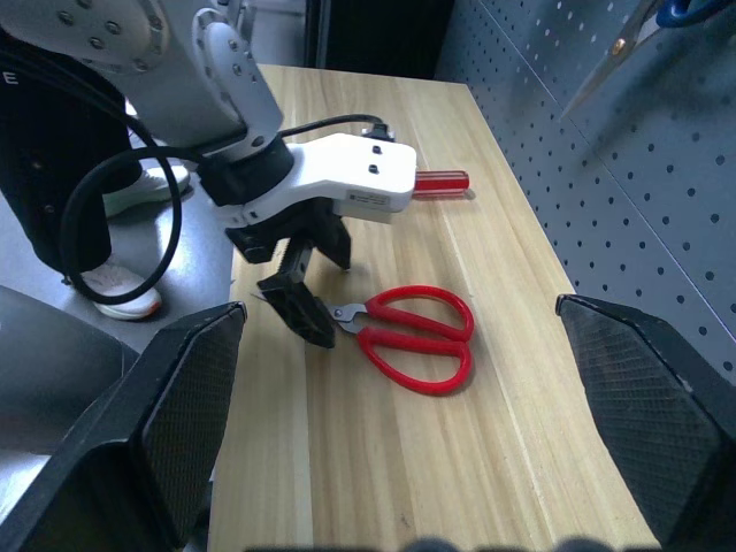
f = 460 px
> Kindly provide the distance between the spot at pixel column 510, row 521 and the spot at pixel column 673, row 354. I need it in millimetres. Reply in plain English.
It's about 230 millimeters.
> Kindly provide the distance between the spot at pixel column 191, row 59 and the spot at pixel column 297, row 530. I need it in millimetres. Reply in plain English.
It's about 235 millimeters.
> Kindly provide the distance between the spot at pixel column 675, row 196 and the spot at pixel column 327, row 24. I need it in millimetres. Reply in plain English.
It's about 687 millimeters.
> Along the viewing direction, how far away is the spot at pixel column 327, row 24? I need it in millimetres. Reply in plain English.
Approximately 789 millimeters.
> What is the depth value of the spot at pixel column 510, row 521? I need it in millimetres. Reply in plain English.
About 259 millimeters.
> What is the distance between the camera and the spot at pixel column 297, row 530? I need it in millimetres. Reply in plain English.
I'd say 242 millimeters.
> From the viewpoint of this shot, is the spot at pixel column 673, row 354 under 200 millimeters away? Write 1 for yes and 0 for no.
1
